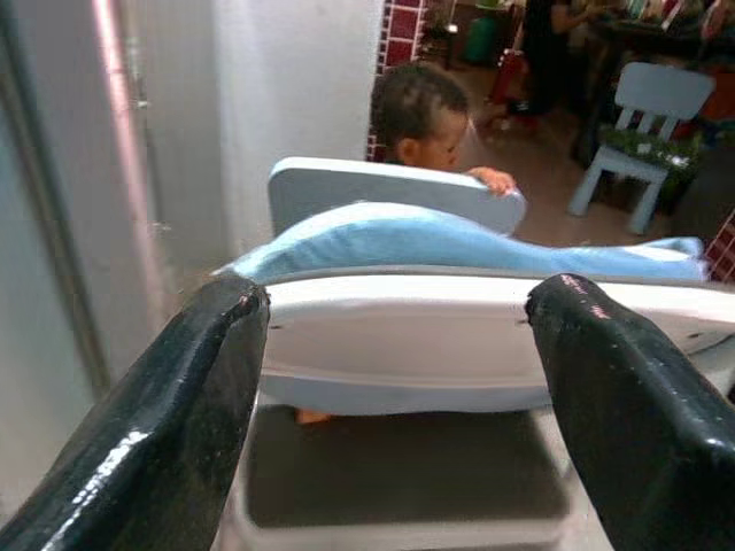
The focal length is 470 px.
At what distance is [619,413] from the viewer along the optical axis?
0.069m

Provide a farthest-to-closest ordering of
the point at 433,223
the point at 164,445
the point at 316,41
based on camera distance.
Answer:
the point at 316,41 → the point at 433,223 → the point at 164,445

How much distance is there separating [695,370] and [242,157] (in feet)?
3.457

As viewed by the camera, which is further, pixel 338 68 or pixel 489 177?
pixel 338 68

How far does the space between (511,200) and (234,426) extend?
0.641 m

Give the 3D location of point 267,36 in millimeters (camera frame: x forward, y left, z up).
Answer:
(892, 193, 456)

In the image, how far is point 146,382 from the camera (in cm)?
6.2

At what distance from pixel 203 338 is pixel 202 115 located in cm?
87.7

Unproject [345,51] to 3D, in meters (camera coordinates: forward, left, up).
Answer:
(0.896, 0.042, 0.428)

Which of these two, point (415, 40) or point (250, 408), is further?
point (415, 40)

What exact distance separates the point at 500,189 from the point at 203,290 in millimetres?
617

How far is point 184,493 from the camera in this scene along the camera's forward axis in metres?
0.060

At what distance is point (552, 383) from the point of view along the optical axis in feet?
0.304

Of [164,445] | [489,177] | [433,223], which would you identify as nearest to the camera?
[164,445]

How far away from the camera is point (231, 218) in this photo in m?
1.056

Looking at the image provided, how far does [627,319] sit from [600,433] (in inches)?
0.75

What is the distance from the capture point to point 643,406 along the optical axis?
64 mm

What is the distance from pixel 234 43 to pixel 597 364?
3.243 feet

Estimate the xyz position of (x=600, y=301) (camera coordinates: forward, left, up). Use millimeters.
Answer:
(82, -42, -5)

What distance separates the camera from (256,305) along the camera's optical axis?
0.091m

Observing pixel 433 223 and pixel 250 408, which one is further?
pixel 433 223

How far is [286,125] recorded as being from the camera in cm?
98.5

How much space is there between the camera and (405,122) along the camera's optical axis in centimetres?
80.8
